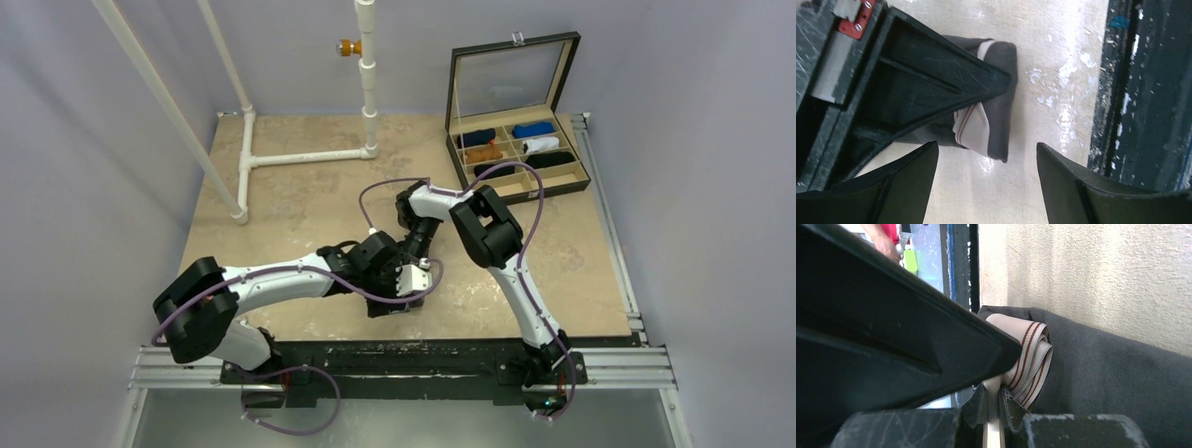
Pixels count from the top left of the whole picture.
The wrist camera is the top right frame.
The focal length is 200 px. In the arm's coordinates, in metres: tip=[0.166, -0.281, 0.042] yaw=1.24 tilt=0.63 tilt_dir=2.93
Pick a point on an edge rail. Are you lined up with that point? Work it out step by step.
Edge rail: at (1141, 93)
Going straight down, the gripper lands at: (988, 141)
Error right in the picture ≈ 0.125 m
Error up in the picture ≈ 0.037 m
Picture right, in the arm's axes = (cos(yaw), sin(yaw)) = (cos(1.24), sin(1.24)) = (0.325, 0.946)
Picture up, in the arm's axes = (-sin(yaw), cos(yaw)) = (-0.946, 0.325)
Move = error right × picture right + error up × picture up = 0.125 × (0.325, 0.946) + 0.037 × (-0.946, 0.325) = (0.006, 0.130) m
Goal = tip + move = (0.166, -0.281) + (0.006, 0.130) = (0.172, -0.151) m
Length of the move = √(0.006² + 0.130²) = 0.130 m
Lined up (within 0.02 m)? 0.130 ≥ 0.02, so no
